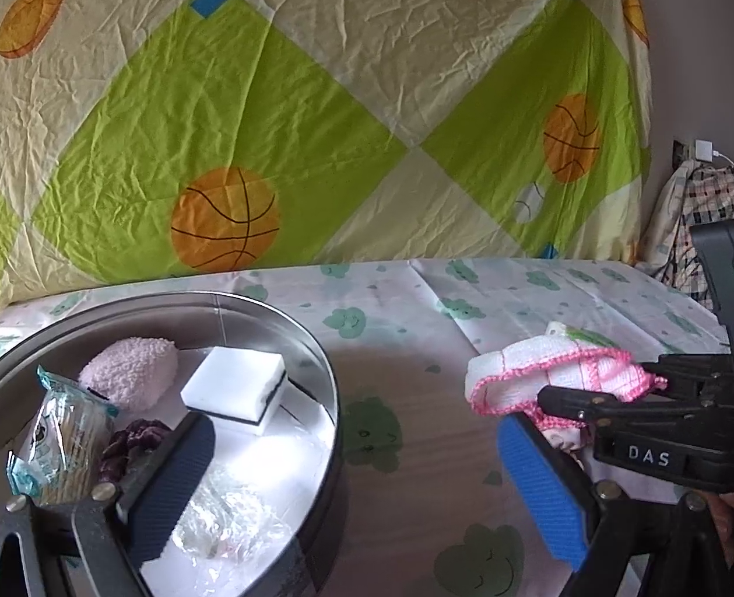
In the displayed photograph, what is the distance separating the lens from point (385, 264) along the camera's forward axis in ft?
1.666

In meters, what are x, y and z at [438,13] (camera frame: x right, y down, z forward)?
(0.098, -0.378, 0.354)

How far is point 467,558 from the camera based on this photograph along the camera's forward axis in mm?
137

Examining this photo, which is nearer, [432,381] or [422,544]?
[422,544]

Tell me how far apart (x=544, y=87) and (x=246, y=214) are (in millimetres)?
490

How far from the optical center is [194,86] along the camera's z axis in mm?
332

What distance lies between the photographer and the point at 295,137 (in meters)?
0.395

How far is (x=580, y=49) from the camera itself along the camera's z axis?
41.1cm

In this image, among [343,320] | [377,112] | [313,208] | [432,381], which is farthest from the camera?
[313,208]

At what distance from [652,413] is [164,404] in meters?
0.293

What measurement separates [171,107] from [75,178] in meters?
0.163

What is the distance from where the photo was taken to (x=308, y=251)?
489 millimetres

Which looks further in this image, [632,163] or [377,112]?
[632,163]

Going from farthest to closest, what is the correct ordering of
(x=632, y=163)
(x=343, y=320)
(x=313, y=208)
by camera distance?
(x=632, y=163)
(x=313, y=208)
(x=343, y=320)

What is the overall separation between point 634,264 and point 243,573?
792mm

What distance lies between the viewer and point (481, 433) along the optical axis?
0.724ft

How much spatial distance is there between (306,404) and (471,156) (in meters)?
0.422

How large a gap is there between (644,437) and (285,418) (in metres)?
0.205

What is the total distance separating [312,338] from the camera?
0.644 feet

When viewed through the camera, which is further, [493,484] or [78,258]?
[78,258]

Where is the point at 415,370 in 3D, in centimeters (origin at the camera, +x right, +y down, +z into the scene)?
(4.0, 5.9, 28.7)

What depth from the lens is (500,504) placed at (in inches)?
6.57

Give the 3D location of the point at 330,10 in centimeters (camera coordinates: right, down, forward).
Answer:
(-4.0, -35.2, 32.8)
